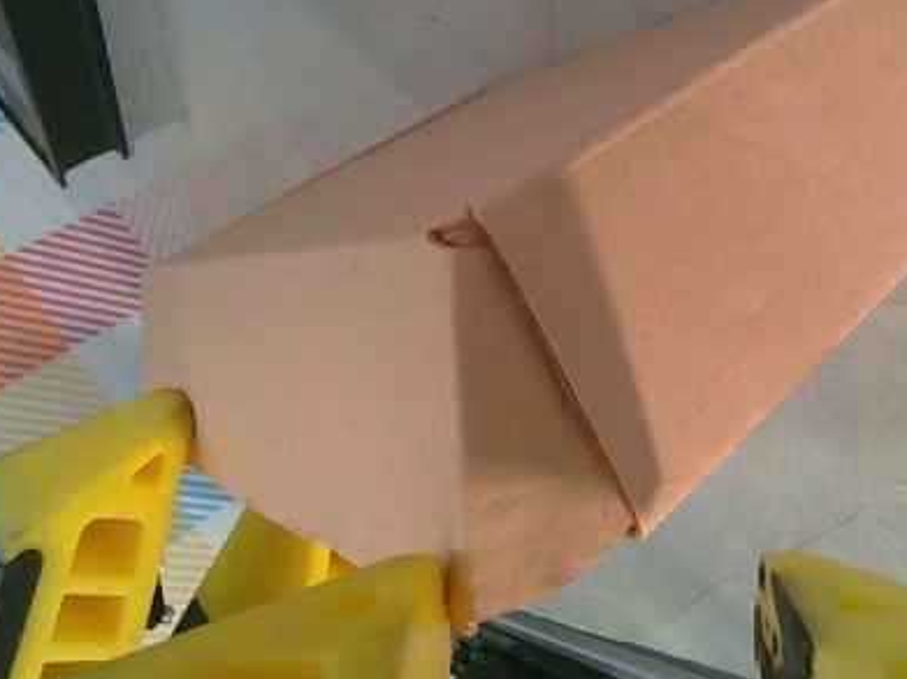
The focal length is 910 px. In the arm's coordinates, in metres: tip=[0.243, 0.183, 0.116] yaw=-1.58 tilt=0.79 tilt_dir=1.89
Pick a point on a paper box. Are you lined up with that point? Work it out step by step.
Paper box: at (488, 344)
Where the gripper would land if lowered vertically: (717, 486)
Offset right in the image ≈ -0.017 m
Offset up in the image ≈ 0.022 m
Image right, in the arm's axes = (cos(yaw), sin(yaw)) = (cos(-1.58), sin(-1.58)) = (-0.009, -1.000)
Image up, in the arm's axes = (-sin(yaw), cos(yaw)) = (1.000, -0.009)
Move = offset right × image right + offset up × image up = -0.017 × (-0.009, -1.000) + 0.022 × (1.000, -0.009) = (0.022, 0.017) m
New position = tip + move = (0.243, 0.183) + (0.022, 0.017) = (0.265, 0.200) m
Length of the move = √(0.022² + 0.017²) = 0.028 m
Lined up (within 0.02 m)? 0.028 ≥ 0.02, so no
